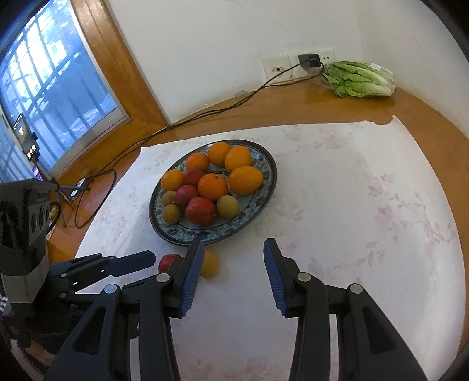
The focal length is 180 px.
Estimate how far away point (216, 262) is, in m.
0.16
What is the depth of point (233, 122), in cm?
37.8
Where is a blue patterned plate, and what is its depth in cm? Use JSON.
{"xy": [181, 233], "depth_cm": 20.1}
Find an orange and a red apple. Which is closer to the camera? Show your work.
Orange: at (212, 187), depth ≈ 20.0 cm
Red apple: at (165, 262), depth ≈ 15.9 cm
Depths: 15.9 < 20.0
Closer: red apple
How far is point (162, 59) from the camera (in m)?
0.36
